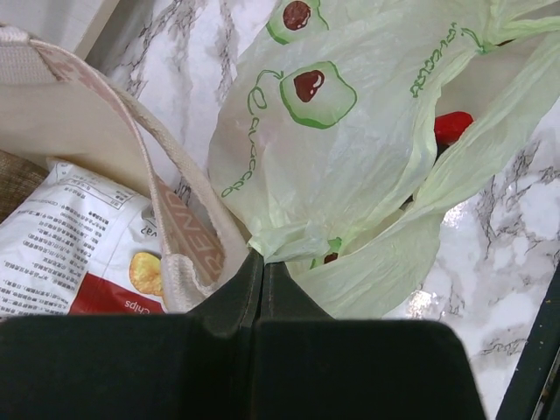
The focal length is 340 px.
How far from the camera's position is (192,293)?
15.9 centimetres

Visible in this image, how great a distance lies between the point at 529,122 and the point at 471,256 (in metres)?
0.15

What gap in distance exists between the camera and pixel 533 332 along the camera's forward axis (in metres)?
0.32

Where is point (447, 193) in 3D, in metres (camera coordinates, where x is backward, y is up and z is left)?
(-0.204, 0.012, -0.099)

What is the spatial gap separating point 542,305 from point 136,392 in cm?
39.9

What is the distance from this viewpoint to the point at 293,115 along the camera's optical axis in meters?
0.19

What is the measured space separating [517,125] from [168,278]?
0.23m

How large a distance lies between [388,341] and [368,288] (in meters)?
0.16

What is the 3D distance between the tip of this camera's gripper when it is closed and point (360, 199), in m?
0.07

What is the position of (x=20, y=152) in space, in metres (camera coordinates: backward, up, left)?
(-0.271, 0.049, 0.210)

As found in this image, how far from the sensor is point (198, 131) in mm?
387

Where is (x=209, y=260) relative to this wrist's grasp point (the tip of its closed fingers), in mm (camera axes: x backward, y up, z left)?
(-111, -16, 49)

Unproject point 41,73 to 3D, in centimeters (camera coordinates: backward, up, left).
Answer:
(-18.9, 7.9, 13.4)

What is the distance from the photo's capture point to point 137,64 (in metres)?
0.41

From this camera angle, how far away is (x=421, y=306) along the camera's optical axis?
1.109ft

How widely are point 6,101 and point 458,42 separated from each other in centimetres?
28.1

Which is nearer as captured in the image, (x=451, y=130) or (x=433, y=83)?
(x=433, y=83)

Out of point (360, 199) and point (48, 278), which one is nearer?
point (360, 199)

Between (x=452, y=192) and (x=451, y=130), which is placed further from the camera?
(x=451, y=130)

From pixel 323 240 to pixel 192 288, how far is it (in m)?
0.07

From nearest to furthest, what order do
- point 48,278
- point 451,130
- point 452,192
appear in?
point 452,192, point 48,278, point 451,130

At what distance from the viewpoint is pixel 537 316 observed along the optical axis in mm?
323

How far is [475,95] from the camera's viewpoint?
33.8cm

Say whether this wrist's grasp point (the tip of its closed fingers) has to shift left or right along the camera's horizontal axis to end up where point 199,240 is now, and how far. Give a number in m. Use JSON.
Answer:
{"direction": "left", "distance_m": 0.059}

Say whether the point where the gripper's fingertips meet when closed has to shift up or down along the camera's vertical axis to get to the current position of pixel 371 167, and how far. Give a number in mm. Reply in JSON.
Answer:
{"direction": "up", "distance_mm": 43}

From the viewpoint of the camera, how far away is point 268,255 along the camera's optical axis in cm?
13.2

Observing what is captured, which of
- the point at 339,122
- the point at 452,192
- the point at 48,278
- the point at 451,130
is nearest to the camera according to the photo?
the point at 339,122
